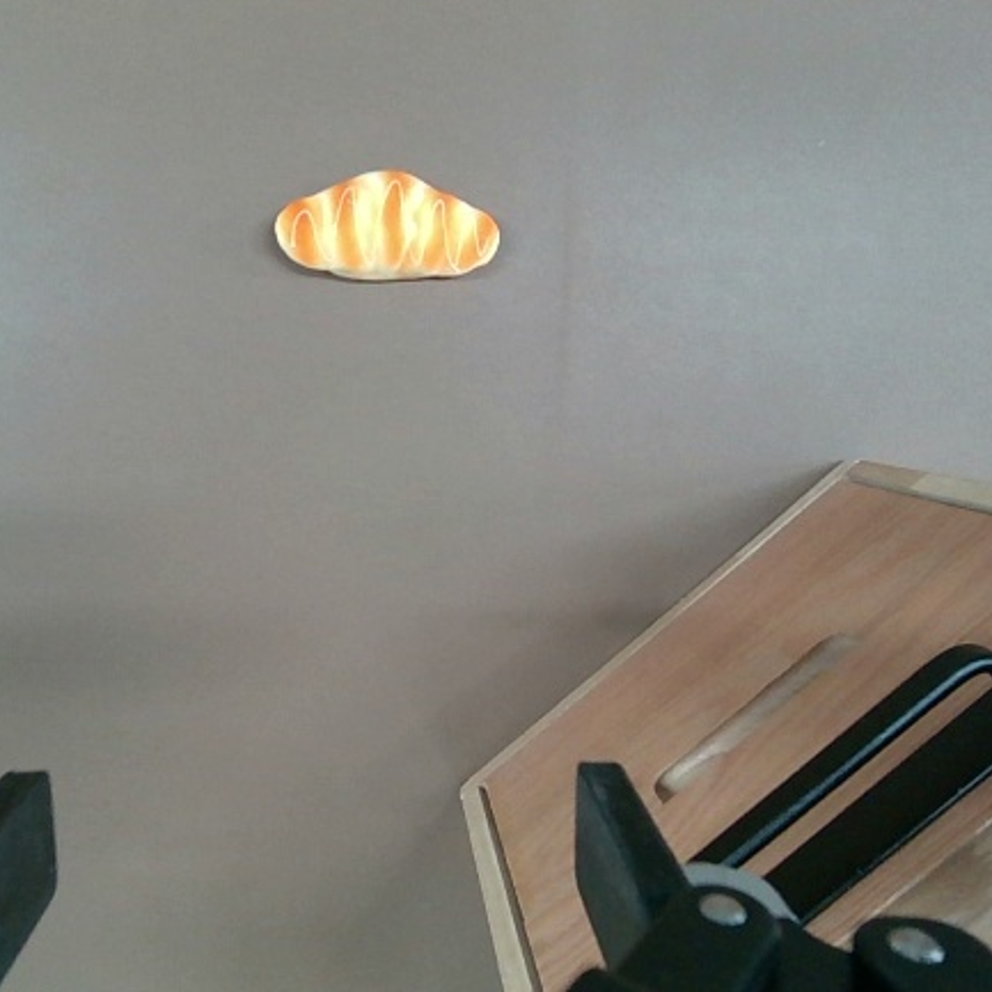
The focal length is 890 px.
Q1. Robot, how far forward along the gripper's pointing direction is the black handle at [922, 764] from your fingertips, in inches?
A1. 6 inches or so.

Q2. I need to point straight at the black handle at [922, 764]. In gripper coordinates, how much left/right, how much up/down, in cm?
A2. Go 22 centimetres to the right and 9 centimetres down.

